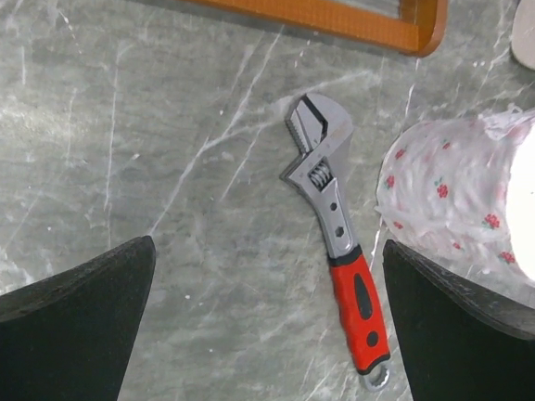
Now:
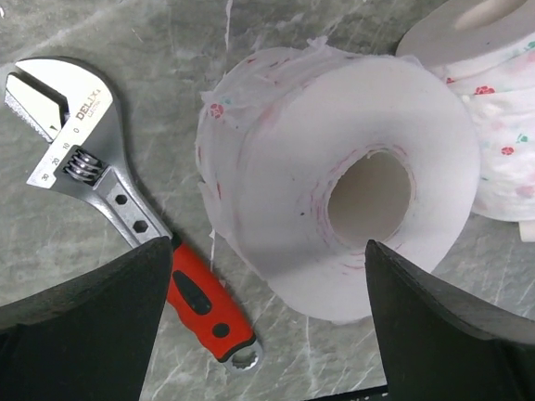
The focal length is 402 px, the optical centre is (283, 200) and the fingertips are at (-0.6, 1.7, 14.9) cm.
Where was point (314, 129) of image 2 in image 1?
out of view
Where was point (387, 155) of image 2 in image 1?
out of view
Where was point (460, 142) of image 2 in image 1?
out of view
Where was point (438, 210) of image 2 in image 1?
out of view
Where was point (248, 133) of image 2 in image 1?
[501, 141]
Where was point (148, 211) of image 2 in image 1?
[347, 220]
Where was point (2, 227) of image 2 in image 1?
[244, 215]
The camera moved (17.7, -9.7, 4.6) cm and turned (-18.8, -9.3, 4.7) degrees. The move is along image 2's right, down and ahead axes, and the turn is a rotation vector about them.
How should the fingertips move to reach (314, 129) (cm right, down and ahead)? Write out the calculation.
Same point in image 1: out of view, so can't triangulate
Depth ~ 14.2 cm
Right of the camera = (x - centre x) * depth / focal length = (314 - 283) * 14.2 / 402 = 1.1 cm
Down from the camera = (y - centre y) * depth / focal length = (129 - 200) * 14.2 / 402 = -2.5 cm
Offset = (right, down, depth) - fingertips = (1.1, -2.5, 14.2) - (-0.6, 1.7, 14.9) = (1.7, -4.2, -0.7) cm
Would the fingertips close on that exact spot? no
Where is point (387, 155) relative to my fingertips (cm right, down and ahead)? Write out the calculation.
Same point in image 1: out of view, so can't triangulate
Depth ~ 15.7 cm
Right of the camera = (x - centre x) * depth / focal length = (387 - 283) * 15.7 / 402 = 4.1 cm
Down from the camera = (y - centre y) * depth / focal length = (155 - 200) * 15.7 / 402 = -1.8 cm
Offset = (right, down, depth) - fingertips = (4.1, -1.8, 15.7) - (-0.6, 1.7, 14.9) = (4.7, -3.5, 0.8) cm
Would the fingertips close on that exact spot? no
